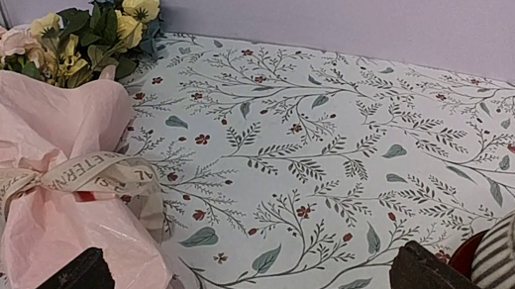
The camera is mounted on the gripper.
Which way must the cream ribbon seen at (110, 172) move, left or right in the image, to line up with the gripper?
Right
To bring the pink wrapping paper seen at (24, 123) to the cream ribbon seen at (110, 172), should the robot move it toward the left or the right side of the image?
Right
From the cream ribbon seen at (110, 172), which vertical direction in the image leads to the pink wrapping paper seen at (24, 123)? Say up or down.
Up
